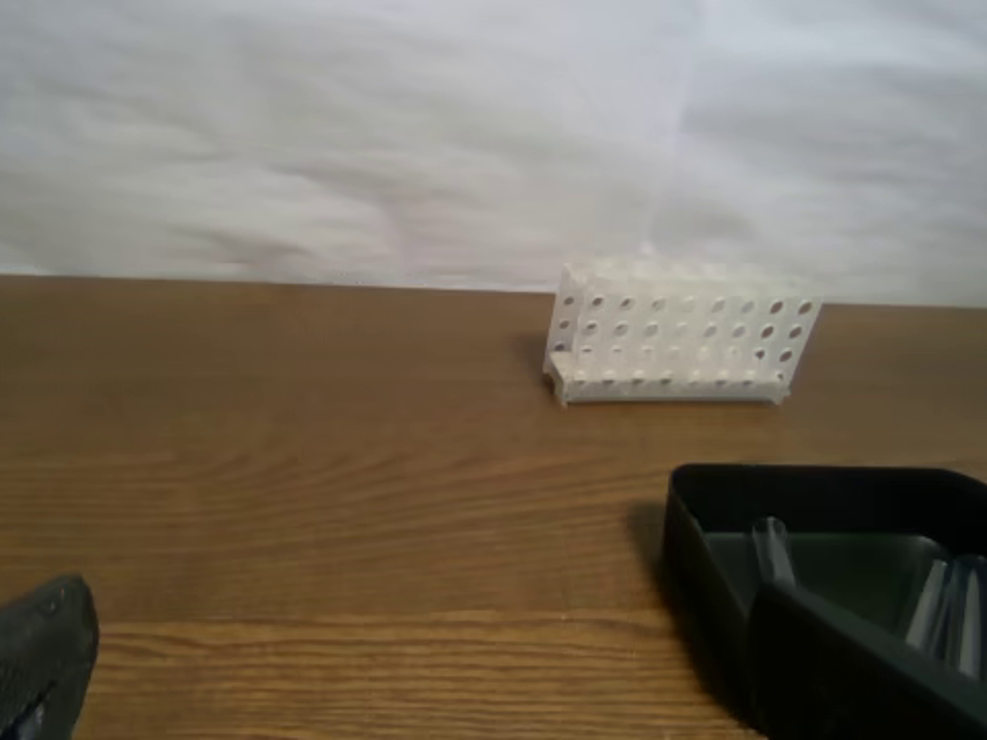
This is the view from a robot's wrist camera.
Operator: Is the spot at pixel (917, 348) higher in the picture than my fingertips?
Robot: Yes.
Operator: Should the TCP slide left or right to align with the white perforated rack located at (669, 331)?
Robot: The answer is right.
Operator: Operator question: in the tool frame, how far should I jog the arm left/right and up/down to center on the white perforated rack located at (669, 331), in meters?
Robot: Move the gripper 0.165 meters to the right and 0.105 meters down.
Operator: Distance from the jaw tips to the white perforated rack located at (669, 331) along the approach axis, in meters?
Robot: Approx. 0.360 meters.
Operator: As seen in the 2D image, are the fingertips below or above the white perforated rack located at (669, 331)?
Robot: In the 2D image, the fingertips are below the white perforated rack located at (669, 331).
